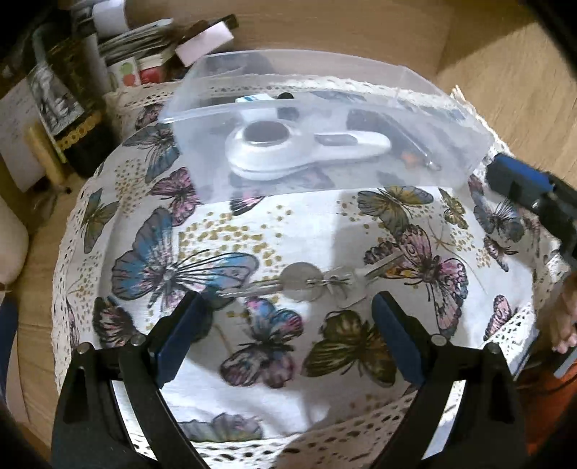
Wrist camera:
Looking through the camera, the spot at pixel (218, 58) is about 6.7 in away.
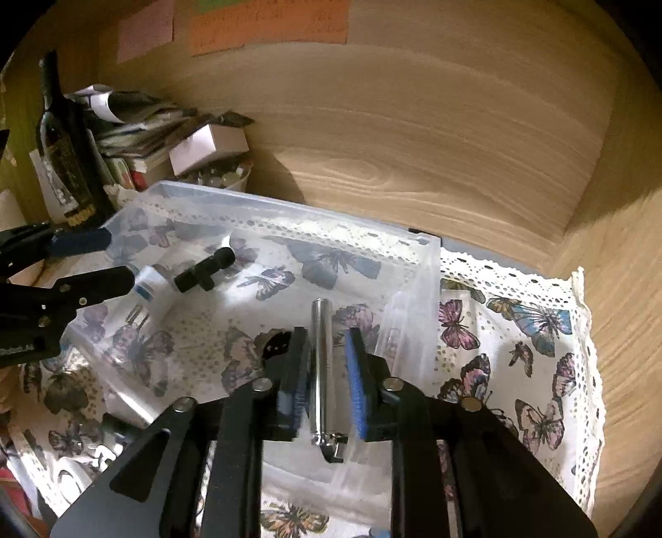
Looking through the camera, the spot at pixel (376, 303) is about 8.4 in away.
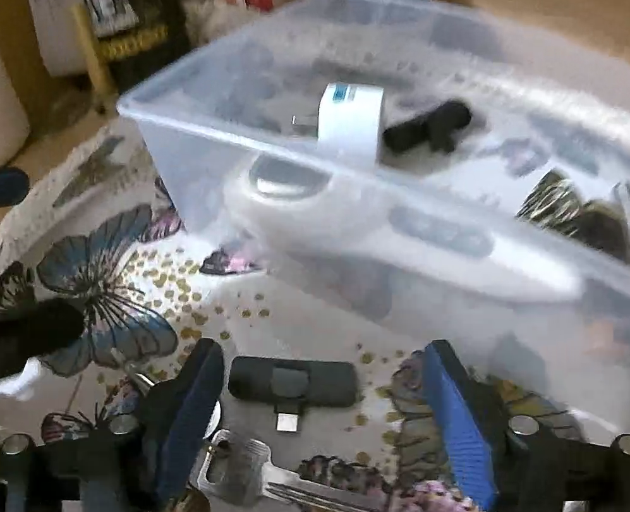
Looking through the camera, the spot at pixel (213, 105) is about 6.4 in away.
